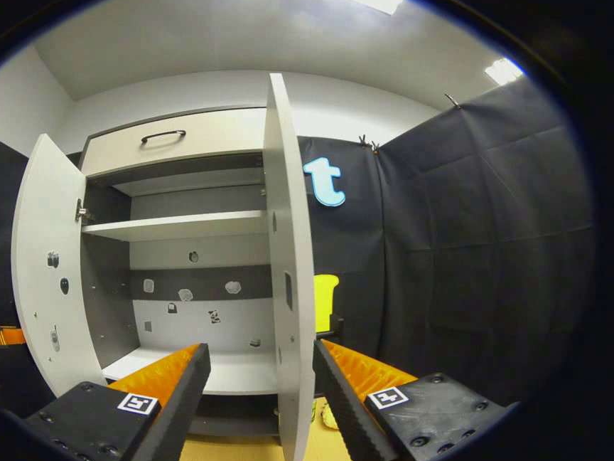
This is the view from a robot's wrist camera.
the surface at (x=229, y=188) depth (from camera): 0.577 m
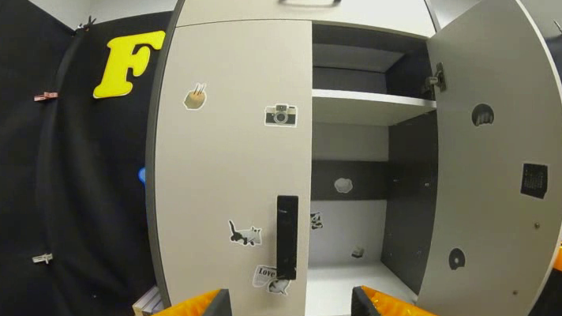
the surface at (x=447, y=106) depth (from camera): 0.361 m
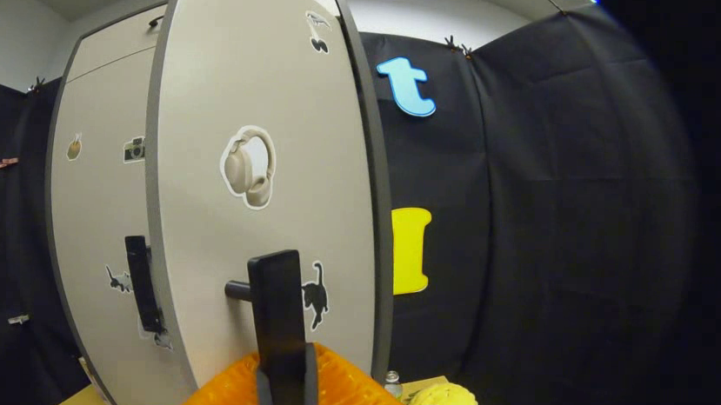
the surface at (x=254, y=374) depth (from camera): 0.094 m
